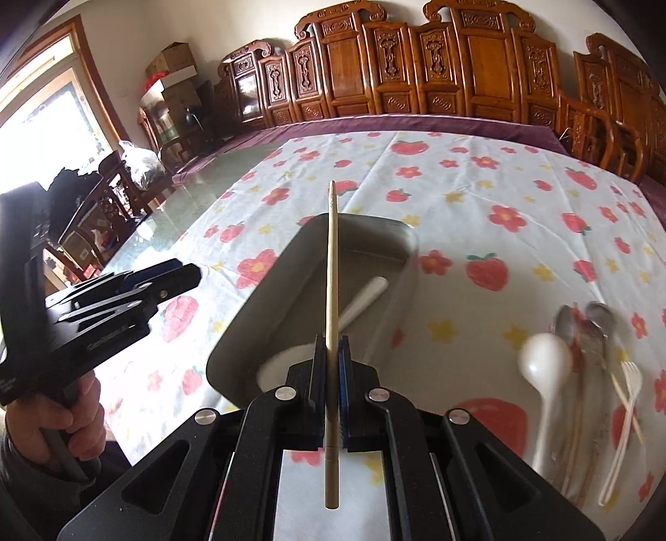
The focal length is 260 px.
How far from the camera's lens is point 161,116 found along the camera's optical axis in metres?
1.260

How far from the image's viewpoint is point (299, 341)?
242mm

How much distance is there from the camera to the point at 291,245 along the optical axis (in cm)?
25.6

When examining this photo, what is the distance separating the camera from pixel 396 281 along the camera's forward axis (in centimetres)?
25.6

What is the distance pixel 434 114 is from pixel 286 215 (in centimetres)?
99.3

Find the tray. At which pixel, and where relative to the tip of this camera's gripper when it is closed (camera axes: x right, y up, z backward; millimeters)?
[400, 233], offset (65, 82, -111)

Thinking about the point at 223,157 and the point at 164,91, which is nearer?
the point at 223,157

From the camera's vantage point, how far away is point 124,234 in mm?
919

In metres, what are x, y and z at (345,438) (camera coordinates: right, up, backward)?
(0.004, -0.048, -0.067)

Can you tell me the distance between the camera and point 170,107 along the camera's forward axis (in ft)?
3.970

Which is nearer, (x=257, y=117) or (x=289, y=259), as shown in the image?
(x=289, y=259)

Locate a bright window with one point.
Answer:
(46, 121)

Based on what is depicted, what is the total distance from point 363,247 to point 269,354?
15.2 centimetres

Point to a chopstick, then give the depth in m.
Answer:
(332, 266), 0.154 m

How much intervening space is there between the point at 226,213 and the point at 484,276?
1.483 feet

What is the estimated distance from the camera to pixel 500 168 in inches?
13.76

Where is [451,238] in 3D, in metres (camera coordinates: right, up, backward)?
(0.141, 0.050, -0.277)

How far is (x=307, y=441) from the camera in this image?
0.217 ft

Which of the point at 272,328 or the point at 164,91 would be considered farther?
the point at 164,91

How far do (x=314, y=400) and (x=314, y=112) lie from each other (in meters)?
1.489
